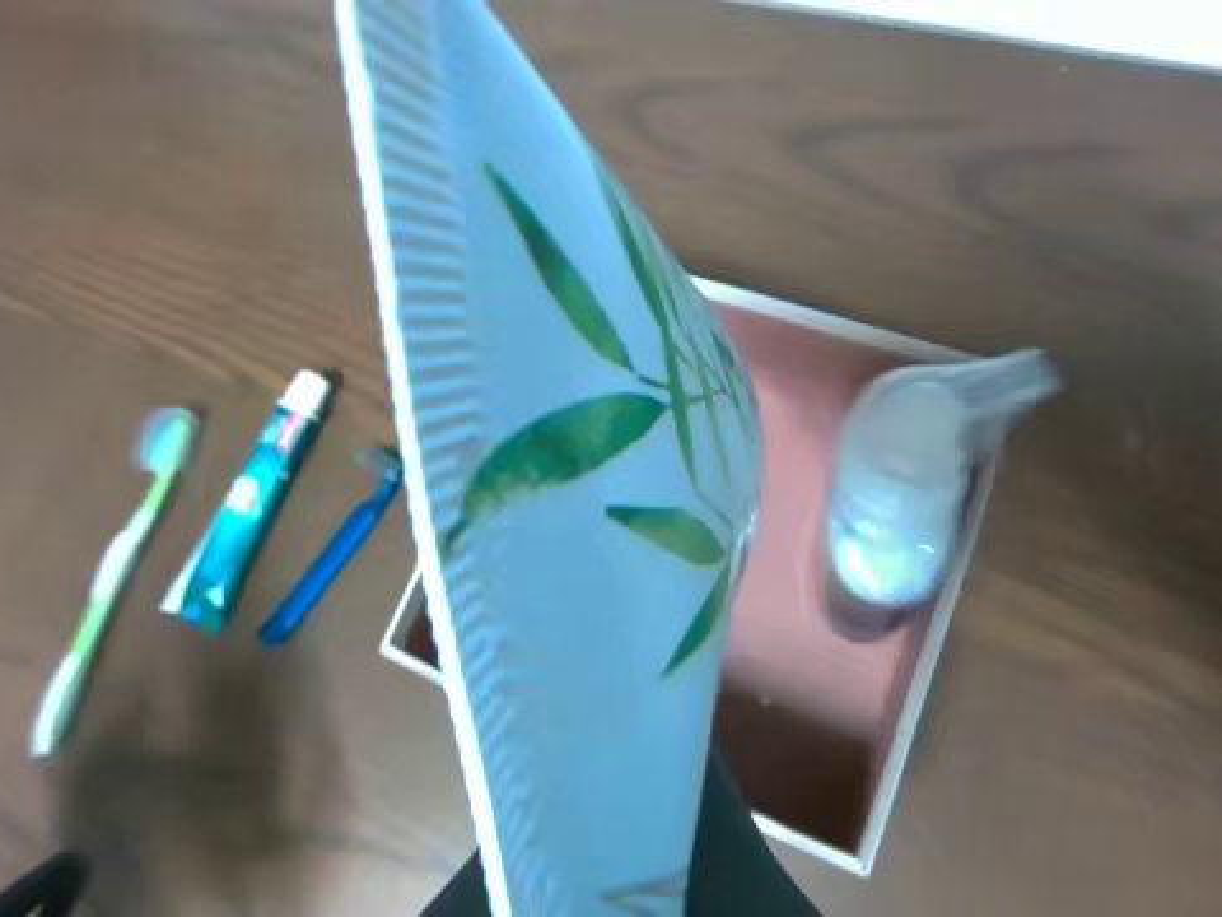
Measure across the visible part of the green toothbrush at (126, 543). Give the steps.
Physical size ~ 18.8 cm
Edge pixels: (50, 754), (177, 407)
Apparent size = sqrt((177 - 50)**2 + (754 - 407)**2) = 370 px
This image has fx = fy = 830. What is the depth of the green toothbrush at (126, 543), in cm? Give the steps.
Distance = focal length * physical size / apparent size = 830 * 18.8 / 370 = 42.2 cm
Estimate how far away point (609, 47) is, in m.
0.522
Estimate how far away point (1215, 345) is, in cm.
39.5
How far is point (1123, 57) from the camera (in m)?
0.460
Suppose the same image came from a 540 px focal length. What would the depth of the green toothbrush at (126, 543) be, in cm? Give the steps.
Distance = focal length * physical size / apparent size = 540 * 18.8 / 370 = 27.4 cm
